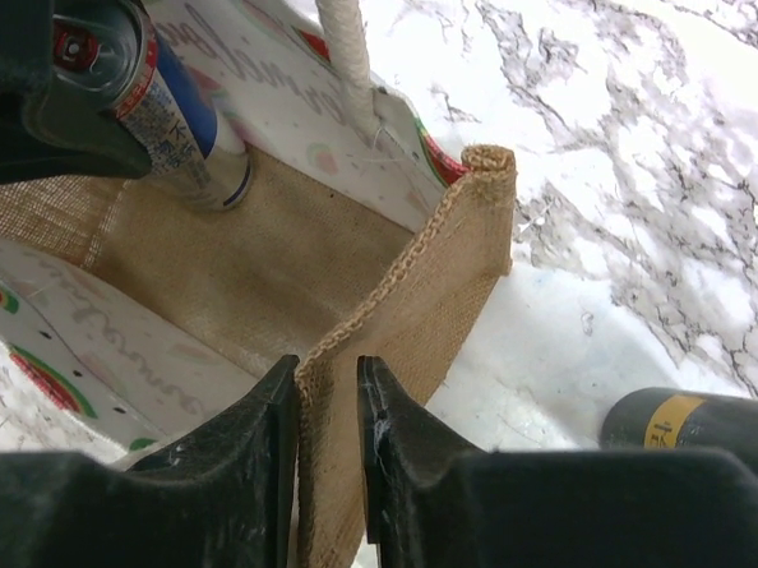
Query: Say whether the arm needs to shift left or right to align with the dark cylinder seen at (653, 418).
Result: Should be right.
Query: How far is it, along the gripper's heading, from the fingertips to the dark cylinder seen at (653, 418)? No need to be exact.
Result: I'd say 0.01 m.
